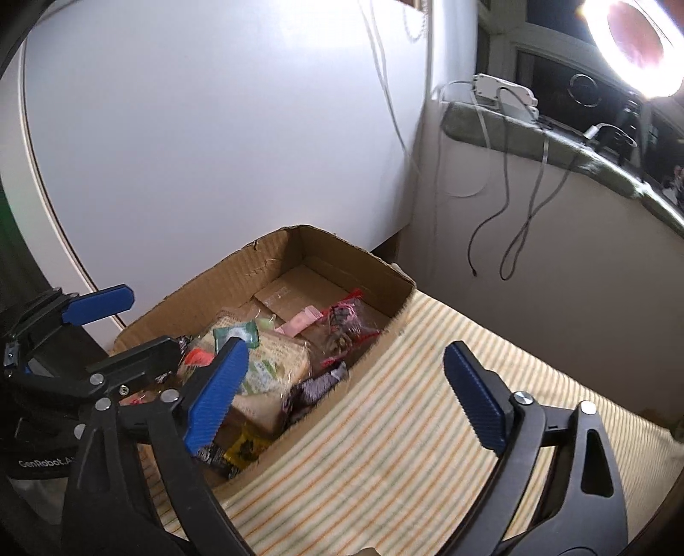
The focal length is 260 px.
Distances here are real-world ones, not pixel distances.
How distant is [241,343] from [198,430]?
0.049 m

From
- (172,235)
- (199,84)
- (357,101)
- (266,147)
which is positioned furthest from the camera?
(357,101)

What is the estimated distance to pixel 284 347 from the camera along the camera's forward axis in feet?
0.652

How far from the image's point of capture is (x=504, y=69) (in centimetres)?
71.9

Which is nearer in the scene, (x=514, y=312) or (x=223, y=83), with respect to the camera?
(x=223, y=83)

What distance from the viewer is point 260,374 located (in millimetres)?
185

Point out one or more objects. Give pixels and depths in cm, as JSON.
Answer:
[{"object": "striped mat", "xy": [428, 406], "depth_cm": 19.8}, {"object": "dark bar", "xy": [319, 383], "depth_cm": 16.6}]

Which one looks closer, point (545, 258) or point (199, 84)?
point (199, 84)

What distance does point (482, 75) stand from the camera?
372 mm

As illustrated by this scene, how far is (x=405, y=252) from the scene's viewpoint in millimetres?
700

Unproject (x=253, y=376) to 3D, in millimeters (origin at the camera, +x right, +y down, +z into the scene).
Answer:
(-70, 84, 184)

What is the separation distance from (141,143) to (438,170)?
1.744 feet

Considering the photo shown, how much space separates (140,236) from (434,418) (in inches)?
12.85

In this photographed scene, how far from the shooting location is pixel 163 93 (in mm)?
155

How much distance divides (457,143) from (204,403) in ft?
1.820

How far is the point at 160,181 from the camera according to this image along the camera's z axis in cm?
20.0

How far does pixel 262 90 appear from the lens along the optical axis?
22.9 cm

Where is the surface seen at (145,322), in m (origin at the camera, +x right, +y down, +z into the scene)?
(-0.190, 0.052, 0.197)
